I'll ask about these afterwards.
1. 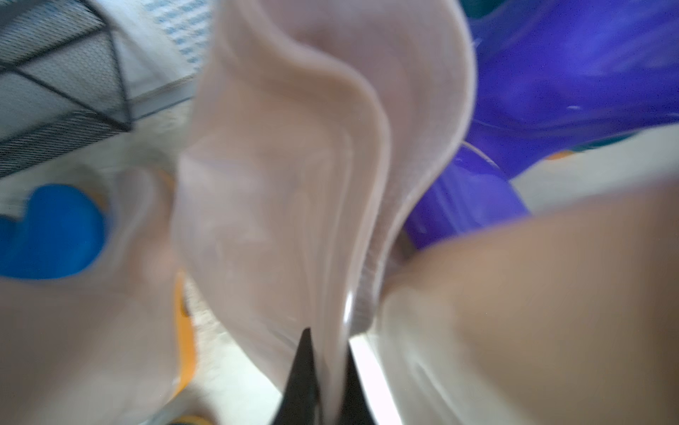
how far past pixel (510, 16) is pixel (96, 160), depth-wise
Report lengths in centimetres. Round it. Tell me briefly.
17 cm more distance.

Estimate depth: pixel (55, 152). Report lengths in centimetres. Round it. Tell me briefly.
Approximately 33 cm.

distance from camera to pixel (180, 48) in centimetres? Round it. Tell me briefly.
It's about 30 cm away.

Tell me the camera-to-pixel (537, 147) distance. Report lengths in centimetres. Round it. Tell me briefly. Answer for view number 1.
That's 18 cm.

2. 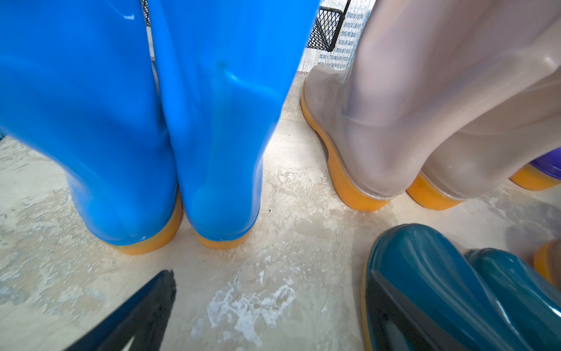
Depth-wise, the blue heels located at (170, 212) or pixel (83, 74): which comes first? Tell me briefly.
I'd say pixel (83, 74).

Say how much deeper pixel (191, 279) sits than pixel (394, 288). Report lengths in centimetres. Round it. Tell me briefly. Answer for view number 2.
Depth difference is 7 cm.

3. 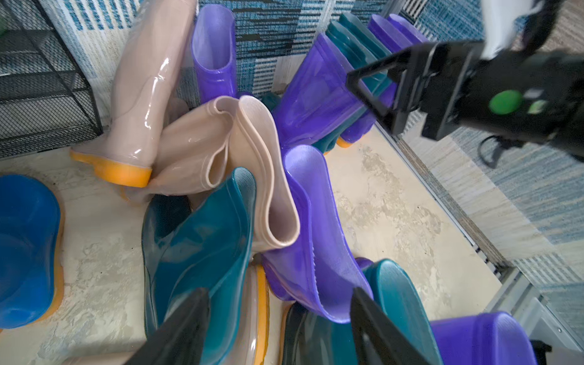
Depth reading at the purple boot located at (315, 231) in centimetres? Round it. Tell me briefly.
Roughly 20 cm.

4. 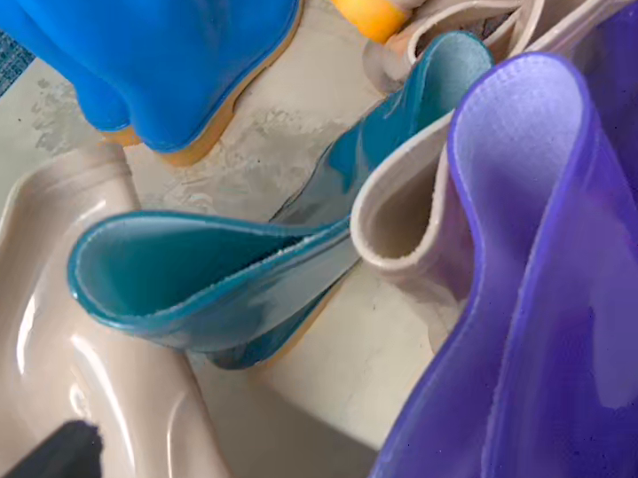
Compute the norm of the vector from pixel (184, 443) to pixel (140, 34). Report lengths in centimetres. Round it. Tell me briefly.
About 27 cm, straight-line.

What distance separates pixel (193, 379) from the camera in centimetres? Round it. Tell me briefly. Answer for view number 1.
Roughly 26 cm from the viewpoint.

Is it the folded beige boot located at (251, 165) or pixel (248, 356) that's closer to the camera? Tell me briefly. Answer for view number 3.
That's the folded beige boot located at (251, 165).

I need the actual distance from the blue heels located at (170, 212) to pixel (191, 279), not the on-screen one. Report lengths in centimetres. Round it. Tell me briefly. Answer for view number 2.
It comes to 5 cm.

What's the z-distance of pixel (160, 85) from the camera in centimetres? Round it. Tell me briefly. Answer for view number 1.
The camera is 33 cm from pixel (160, 85).

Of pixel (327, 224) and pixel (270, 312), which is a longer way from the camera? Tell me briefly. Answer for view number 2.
Pixel (327, 224) is deeper.

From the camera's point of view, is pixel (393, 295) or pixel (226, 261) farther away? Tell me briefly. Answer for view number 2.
pixel (226, 261)

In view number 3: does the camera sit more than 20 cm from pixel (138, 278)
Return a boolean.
true

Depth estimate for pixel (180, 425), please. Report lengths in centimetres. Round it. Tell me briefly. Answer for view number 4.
Somewhere near 31 cm.

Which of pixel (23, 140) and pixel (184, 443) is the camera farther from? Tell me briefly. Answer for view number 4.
That would be pixel (23, 140).

